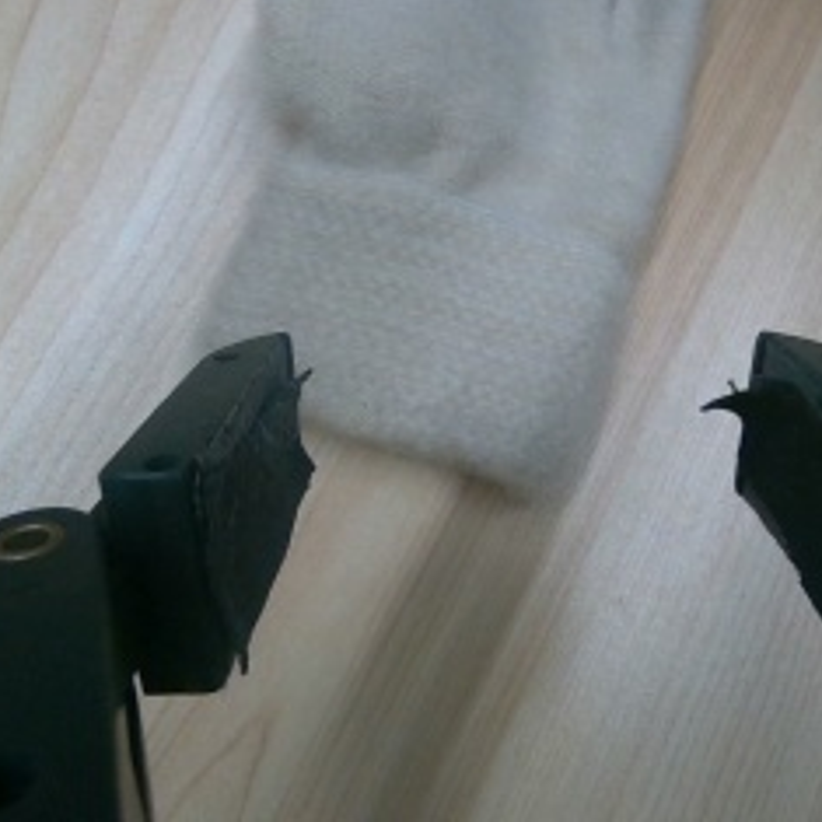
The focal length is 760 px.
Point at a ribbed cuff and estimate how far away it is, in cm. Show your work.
Position in the image: (442, 316)
Endpoints: (231, 257), (602, 383)
Apparent size = √((602 − 231)² + (383 − 257)²) = 392 px
Actual size ≈ 7.8 cm
Depth = focal length × actual size ÷ apparent size = 760 × 7.8 ÷ 392 = 15.1 cm
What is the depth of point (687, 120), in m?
0.173
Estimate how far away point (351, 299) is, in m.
0.143
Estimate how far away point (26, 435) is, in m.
0.149
